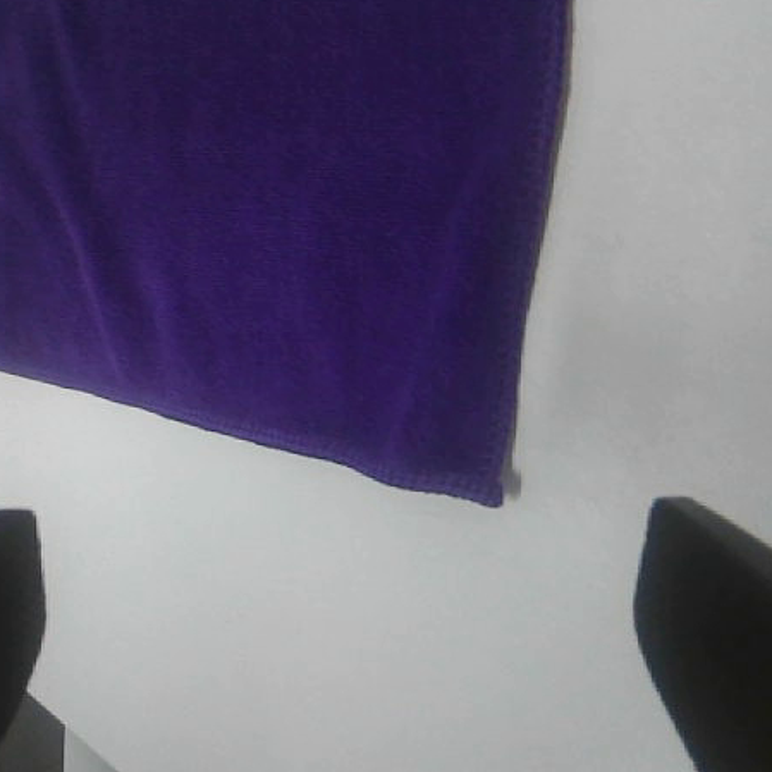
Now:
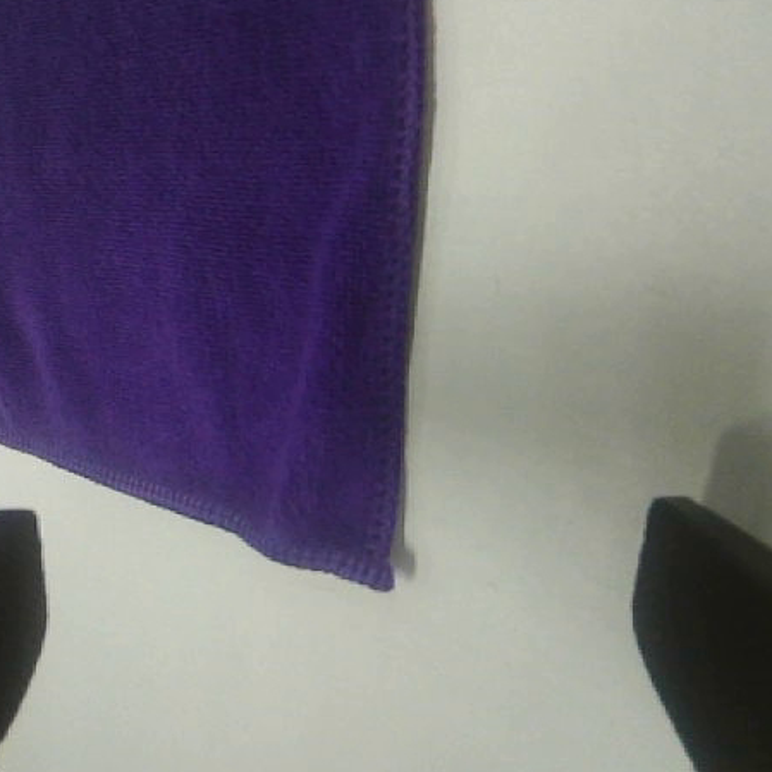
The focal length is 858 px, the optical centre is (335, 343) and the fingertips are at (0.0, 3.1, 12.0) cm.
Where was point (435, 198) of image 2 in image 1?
[565, 167]
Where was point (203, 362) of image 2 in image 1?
[328, 315]
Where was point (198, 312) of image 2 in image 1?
[328, 271]
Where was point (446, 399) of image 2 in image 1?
[562, 339]
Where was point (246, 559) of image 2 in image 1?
[356, 488]
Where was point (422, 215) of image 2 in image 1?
[552, 182]
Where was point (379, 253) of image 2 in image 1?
[511, 213]
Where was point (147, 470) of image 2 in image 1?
[260, 415]
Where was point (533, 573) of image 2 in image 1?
[633, 486]
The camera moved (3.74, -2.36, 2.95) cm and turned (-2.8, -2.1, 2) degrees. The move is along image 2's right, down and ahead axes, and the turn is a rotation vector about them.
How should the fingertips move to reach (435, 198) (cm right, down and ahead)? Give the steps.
Match in image 1: (565, 167)
Lens distortion: small
Without the rotation = (565, 167) rotated by (2.8, 2.1, -2) degrees = (595, 112)
Parallax in x = 595 - 435 = 160 px
Pixels from centre = 595 - 335 = 260 px
Depth = (focal length · move right - pixels from centre · move ahead) / parallax = (858 · 3.74 - 260 · 2.95) / 160 = (3208.92 - 767) / 160 = 2441.92 / 160 = 15.3 cm
Right of the camera = (x - centre x) · depth / focal length = (435 - 335) · 15.3 / 858 = 1.8 cm
Down from the camera = (y - centre y) · depth / focal length = (198 - 343) · 15.3 / 858 = -2.6 cm
Offset = (right, down, depth) - fingertips = (1.8, -2.6, 15.3) - (0.0, 3.1, 12.0) = (1.8, -5.7, 3.3) cm
Between the fingers? no
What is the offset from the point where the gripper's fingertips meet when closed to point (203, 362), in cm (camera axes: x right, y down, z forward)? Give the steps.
Match in image 1: (328, 315)
Lens distortion: small
Without the rotation = (328, 315) rotated by (2.8, 2.1, -2) degrees = (358, 273)
Parallax in x = 358 - 203 = 155 px
Pixels from centre = 358 - 335 = 23 px
Depth = (focal length · move right - pixels from centre · move ahead) / parallax = (858 · 3.74 - 23 · 2.95) / 155 = (3208.92 - 67.85) / 155 = 3141.07 / 155 = 20.3 cm
Right of the camera = (x - centre x) · depth / focal length = (203 - 335) · 20.3 / 858 = -3.1 cm
Down from the camera = (y - centre y) · depth / focal length = (362 - 343) · 20.3 / 858 = 0.4 cm
Offset = (right, down, depth) - fingertips = (-3.1, 0.4, 20.3) - (0.0, 3.1, 12.0) = (-3.1, -2.7, 8.3) cm
Between the fingers? no
